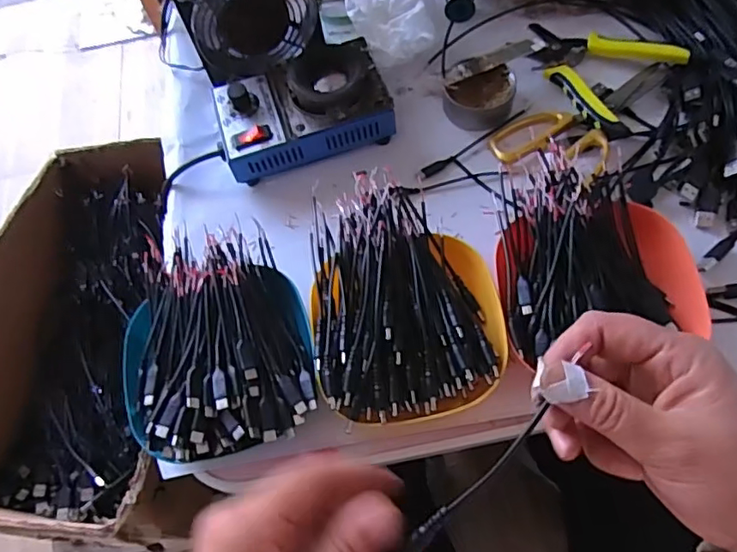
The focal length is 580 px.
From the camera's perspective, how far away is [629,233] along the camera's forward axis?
16.64 inches

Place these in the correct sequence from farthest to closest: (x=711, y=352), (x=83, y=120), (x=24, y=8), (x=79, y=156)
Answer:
1. (x=24, y=8)
2. (x=83, y=120)
3. (x=79, y=156)
4. (x=711, y=352)

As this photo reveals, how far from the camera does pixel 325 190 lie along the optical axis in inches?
20.08

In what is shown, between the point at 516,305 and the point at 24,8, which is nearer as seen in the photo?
the point at 516,305

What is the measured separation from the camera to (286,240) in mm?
486

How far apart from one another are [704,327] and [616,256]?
0.073m

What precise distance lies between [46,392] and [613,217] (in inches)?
27.27

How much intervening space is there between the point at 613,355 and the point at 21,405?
712 millimetres

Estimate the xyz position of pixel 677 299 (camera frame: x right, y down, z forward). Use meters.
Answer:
(0.219, 0.017, 0.409)

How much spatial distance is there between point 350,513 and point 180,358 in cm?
20.5

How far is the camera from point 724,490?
230 millimetres

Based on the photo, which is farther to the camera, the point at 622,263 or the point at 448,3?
the point at 448,3

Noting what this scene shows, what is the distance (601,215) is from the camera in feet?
1.390

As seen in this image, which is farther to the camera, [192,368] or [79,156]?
[79,156]

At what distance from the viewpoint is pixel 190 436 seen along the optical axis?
379 millimetres

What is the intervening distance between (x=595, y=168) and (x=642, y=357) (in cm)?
22.7

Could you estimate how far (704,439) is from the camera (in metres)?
0.236

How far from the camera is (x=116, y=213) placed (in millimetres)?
746

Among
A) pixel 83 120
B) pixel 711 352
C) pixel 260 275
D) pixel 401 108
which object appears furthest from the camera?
pixel 83 120

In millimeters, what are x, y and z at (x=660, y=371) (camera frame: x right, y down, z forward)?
(128, 42, 254)

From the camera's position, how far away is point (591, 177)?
1.433 feet

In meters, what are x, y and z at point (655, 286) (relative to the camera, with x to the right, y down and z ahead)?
(0.209, 0.008, 0.421)

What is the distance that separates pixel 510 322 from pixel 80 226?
60.5 centimetres
